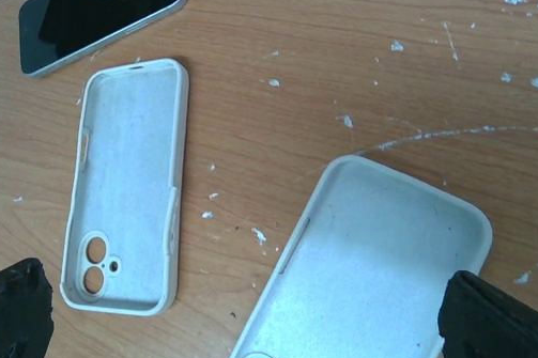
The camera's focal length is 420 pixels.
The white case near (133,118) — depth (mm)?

About 271 millimetres

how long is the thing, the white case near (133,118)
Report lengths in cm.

About 15.4 centimetres

